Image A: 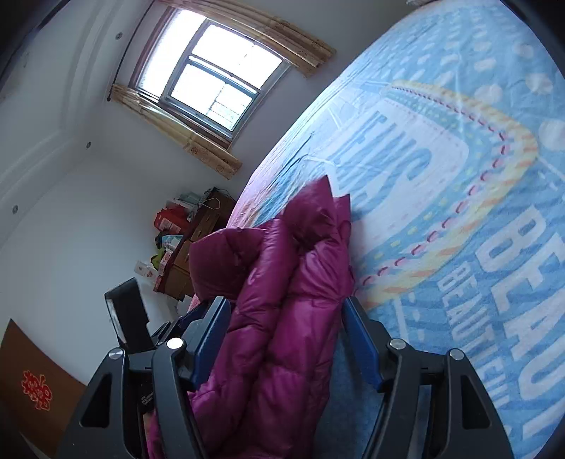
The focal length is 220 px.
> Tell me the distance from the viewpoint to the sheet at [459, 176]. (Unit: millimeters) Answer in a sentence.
The sheet at [459, 176] lies at roughly 109 mm from the camera.
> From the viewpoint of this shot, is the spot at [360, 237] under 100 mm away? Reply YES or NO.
NO
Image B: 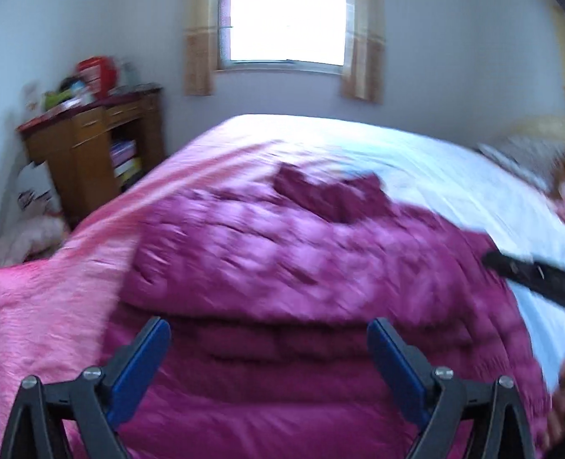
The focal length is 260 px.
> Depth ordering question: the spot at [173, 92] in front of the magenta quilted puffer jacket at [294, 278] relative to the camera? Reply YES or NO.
NO
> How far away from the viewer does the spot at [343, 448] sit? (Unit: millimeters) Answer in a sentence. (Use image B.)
Relative to the camera, the spot at [343, 448] sits at a depth of 109 mm.
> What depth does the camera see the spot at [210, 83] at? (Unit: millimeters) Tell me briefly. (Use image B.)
The spot at [210, 83] sits 1697 mm from the camera.
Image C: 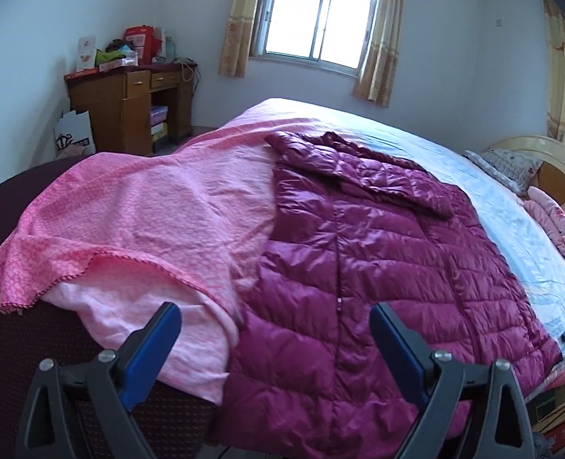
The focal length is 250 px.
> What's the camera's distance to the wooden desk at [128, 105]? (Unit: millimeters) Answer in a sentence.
The distance from the camera to the wooden desk at [128, 105] is 1098 mm.
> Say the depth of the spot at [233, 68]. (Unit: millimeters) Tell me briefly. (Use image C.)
The depth of the spot at [233, 68] is 1762 mm.
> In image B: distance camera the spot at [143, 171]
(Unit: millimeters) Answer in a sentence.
The distance between the lens and the spot at [143, 171] is 1821 mm.
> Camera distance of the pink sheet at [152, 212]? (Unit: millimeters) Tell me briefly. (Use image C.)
The pink sheet at [152, 212] sits 226 mm from the camera.
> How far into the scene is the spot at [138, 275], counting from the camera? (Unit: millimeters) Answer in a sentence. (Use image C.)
The spot at [138, 275] appears at a camera distance of 151 mm.
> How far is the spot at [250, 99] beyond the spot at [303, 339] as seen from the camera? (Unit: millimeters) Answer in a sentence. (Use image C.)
The difference in camera distance, the spot at [250, 99] minus the spot at [303, 339], is 1867 mm.
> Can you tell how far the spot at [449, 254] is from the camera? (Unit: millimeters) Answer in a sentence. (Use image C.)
From where the picture was taken, the spot at [449, 254] is about 281 mm away.
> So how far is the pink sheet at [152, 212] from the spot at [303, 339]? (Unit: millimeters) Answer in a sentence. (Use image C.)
The actual distance between the pink sheet at [152, 212] and the spot at [303, 339] is close to 188 mm.
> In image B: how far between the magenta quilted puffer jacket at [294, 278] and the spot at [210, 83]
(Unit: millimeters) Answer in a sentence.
The real-world distance between the magenta quilted puffer jacket at [294, 278] and the spot at [210, 83] is approximately 2001 mm.
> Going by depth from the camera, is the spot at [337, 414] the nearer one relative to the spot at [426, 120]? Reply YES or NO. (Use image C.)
YES
